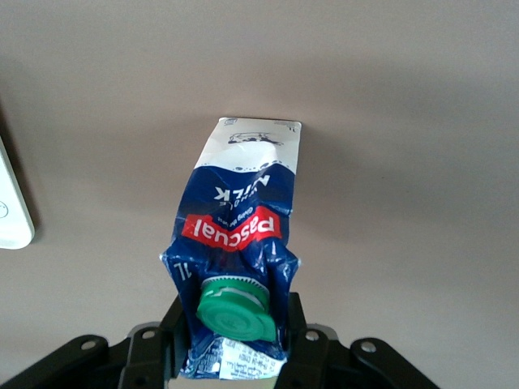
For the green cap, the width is 31mm.
